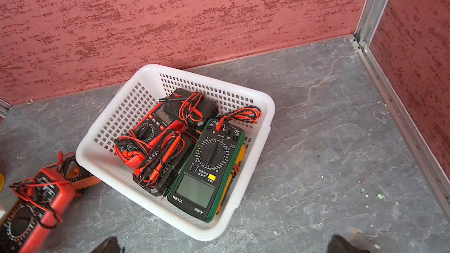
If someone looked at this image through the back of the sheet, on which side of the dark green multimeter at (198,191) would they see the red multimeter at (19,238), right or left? right
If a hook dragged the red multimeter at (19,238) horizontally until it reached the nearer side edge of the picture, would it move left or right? left
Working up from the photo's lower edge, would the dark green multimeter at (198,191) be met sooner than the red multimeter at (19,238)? no
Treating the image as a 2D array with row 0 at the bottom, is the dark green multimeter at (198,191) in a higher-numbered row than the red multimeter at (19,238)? yes
